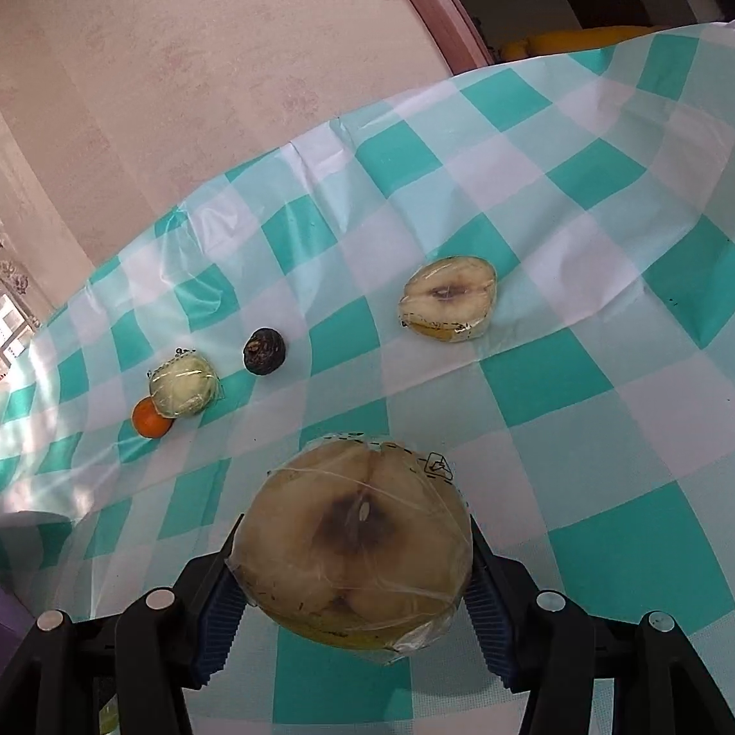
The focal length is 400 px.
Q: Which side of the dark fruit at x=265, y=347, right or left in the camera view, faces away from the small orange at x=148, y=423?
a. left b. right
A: b
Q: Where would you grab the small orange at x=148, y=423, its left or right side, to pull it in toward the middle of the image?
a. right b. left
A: a
